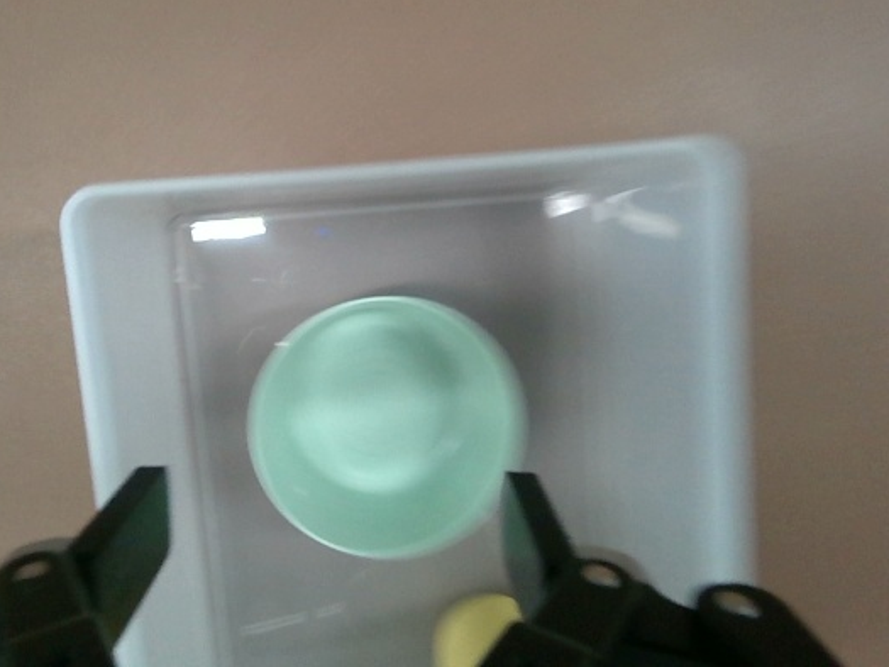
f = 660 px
(1) What's the hand-relative offset to the cup near column 474, row 630?
Solution: right: 2.3 in, then down: 5.5 in, then forward: 6.4 in
(2) Tell me whether the jaws would still fall short of the bowl near column 383, row 422 once pushed 4.1 in along their axis.
Solution: yes
(3) Is the closest approach of the TCP's axis to the bowl near column 383, row 422 within 1 in?
Solution: no
